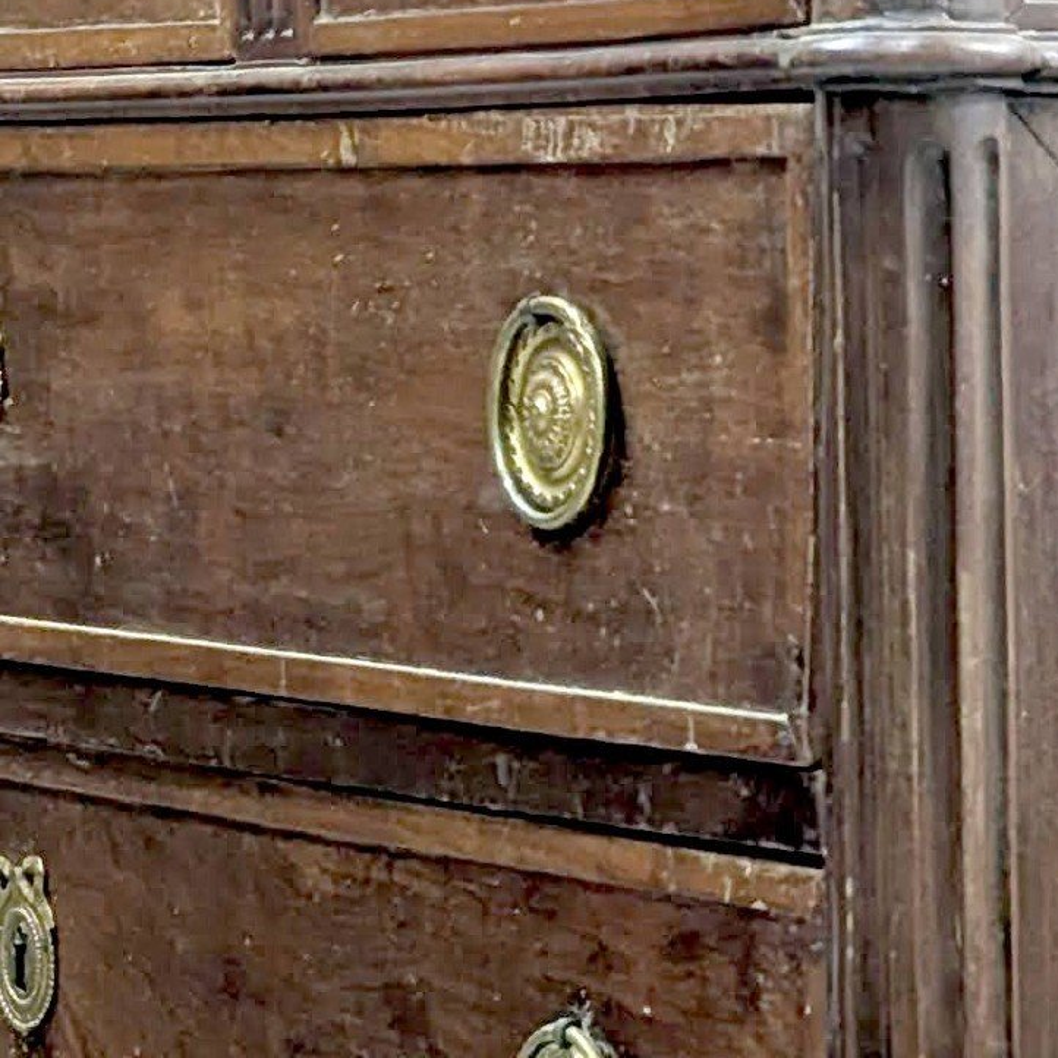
**Need to know how long the round brass pull located at (x=548, y=409) is before moving on. Answer in a sentence.**
At full length, the round brass pull located at (x=548, y=409) measures close to 0.07 metres.

**What depth does the camera see the round brass pull located at (x=548, y=409) at? Answer in a sentence.**
Relative to the camera, the round brass pull located at (x=548, y=409) sits at a depth of 1.45 metres.

